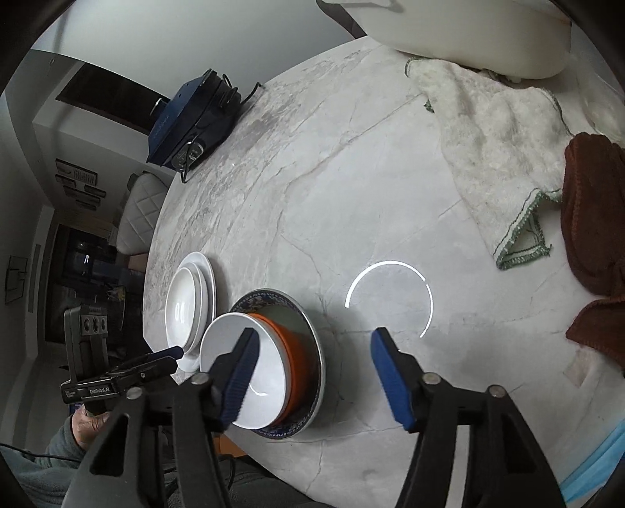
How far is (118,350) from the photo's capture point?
3.326 m

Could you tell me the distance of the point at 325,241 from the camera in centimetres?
26.2

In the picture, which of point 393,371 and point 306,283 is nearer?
point 393,371

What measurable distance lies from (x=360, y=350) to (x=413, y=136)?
0.231m

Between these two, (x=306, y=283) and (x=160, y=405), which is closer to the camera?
(x=160, y=405)

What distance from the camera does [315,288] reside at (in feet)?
0.841

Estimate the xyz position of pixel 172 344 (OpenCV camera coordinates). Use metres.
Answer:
(-0.274, 0.141, 0.390)

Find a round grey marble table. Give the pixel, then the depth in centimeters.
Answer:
(351, 164), 26.2 centimeters

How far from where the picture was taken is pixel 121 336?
3195mm

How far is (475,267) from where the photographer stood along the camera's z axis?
0.533 ft

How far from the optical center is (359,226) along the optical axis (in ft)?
0.783

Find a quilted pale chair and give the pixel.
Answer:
(137, 210)

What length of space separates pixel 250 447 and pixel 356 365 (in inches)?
8.41

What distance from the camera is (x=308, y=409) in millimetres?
179

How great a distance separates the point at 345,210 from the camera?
0.253m

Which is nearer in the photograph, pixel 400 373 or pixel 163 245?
pixel 400 373

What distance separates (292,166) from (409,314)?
259 mm

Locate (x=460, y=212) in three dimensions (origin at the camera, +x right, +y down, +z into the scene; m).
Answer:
(0.128, -0.052, 0.178)

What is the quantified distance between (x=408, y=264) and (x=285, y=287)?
14.6 cm
